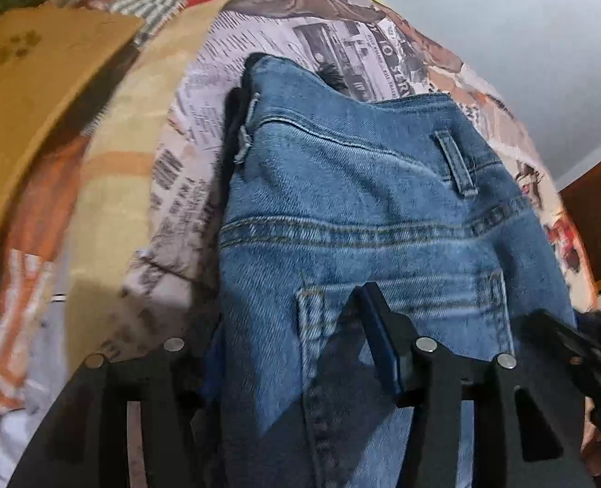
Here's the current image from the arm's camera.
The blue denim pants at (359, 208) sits 128 millimeters from the camera.
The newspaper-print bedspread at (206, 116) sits 188 millimeters from the camera.
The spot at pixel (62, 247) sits 169 millimeters from the camera.
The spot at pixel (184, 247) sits 155 millimeters from the camera.
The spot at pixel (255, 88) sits 137 millimeters from the camera.
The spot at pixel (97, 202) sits 143 millimeters from the camera.
